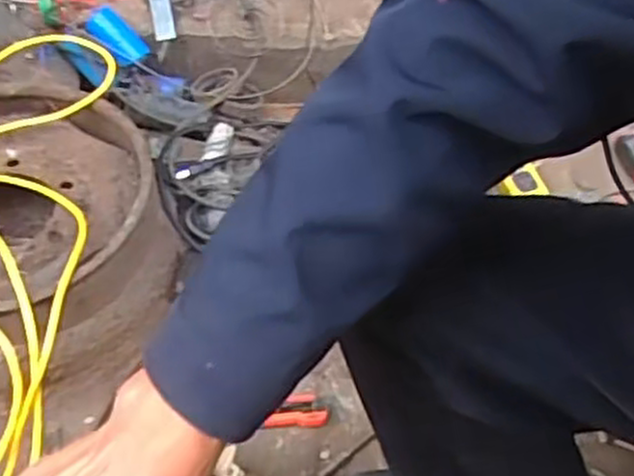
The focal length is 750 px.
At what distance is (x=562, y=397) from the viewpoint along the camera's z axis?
481 millimetres

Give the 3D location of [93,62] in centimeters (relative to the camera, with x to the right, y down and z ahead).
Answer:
(-35.0, -27.3, 111.8)

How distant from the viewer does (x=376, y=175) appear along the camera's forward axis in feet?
1.045

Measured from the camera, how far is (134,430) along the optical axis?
362 millimetres

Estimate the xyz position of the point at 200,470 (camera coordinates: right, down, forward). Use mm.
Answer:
(-54, 104, 353)

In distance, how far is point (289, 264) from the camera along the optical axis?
0.333 metres

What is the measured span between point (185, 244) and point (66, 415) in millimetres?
264

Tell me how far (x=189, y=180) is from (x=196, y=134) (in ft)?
0.381

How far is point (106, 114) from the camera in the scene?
3.323 feet

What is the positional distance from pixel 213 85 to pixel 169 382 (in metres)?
0.937

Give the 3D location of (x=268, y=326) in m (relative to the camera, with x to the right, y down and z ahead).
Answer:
(-0.023, 0.038, 0.339)

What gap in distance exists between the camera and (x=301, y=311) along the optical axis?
13.43 inches

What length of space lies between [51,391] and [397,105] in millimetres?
712

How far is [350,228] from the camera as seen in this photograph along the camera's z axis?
33.1 centimetres

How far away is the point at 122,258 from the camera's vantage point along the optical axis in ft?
2.868

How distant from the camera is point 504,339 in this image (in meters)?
0.468
